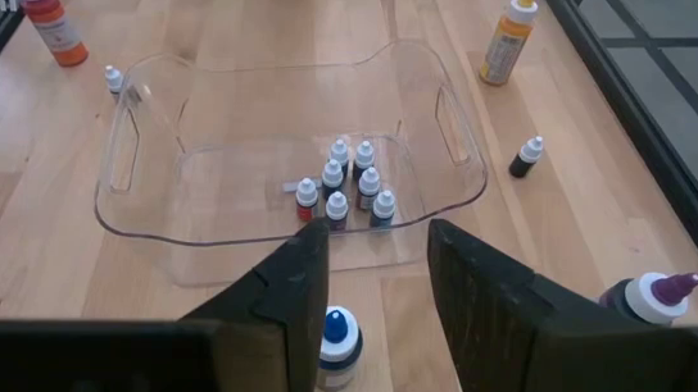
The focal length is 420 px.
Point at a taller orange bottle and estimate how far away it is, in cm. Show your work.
Pixel: (41, 4)
Edges: (30, 18), (58, 0)
Size in pixels = sqrt((58 - 30)^2 + (18 - 0)^2) = 33 px
Real size ≈ 3.4 cm
Depth = focal length * real size / size in pixels = 420 * 3.4 / 33 = 43.3 cm
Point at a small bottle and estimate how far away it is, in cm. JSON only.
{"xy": [648, 299], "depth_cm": 24.8}
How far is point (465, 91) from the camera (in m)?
0.484
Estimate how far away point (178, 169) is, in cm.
40.2
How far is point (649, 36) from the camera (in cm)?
213.3
